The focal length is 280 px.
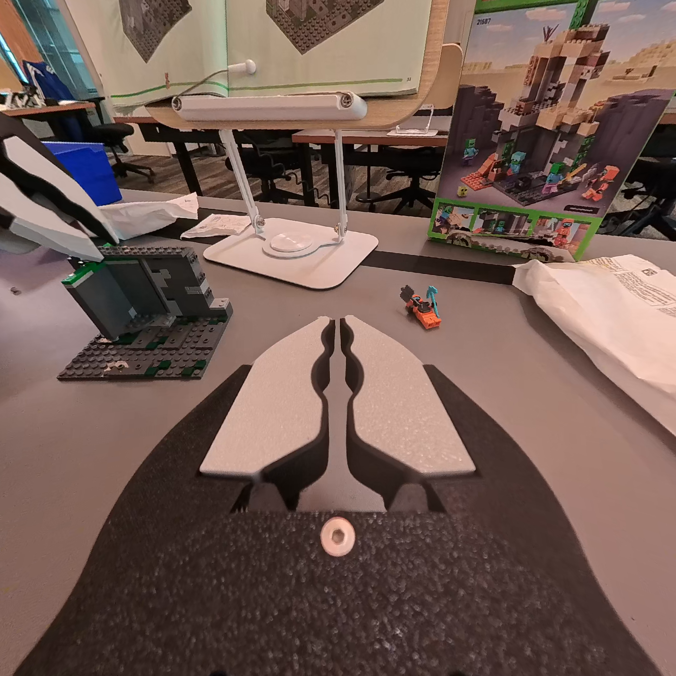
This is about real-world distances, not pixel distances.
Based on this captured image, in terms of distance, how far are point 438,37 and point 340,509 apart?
0.381 meters

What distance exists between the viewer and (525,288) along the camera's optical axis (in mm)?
319

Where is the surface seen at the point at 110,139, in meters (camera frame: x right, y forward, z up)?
(-2.542, 3.162, 2.208)

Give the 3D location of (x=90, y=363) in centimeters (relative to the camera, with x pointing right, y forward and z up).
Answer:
(-22.6, 25.9, -2.4)

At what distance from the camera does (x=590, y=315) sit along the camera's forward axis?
0.786 ft

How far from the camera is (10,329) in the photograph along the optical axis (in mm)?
306

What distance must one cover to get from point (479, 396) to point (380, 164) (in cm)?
164.5

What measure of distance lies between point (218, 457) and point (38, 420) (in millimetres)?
259

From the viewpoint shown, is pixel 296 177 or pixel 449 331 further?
pixel 296 177

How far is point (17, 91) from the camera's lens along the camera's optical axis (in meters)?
2.204

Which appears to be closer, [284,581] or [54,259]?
[284,581]

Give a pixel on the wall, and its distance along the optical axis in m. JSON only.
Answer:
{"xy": [146, 289], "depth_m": 0.280}

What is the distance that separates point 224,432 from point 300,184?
341.6 cm

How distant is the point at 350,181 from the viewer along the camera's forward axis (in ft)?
7.781

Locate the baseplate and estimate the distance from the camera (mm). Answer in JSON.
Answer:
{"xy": [139, 358], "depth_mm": 260}

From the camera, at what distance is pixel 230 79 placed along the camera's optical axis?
0.972 ft

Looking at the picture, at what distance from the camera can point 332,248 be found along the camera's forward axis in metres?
0.413

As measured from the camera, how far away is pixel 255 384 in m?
0.088

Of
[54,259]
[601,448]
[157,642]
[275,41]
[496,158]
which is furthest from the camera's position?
[54,259]
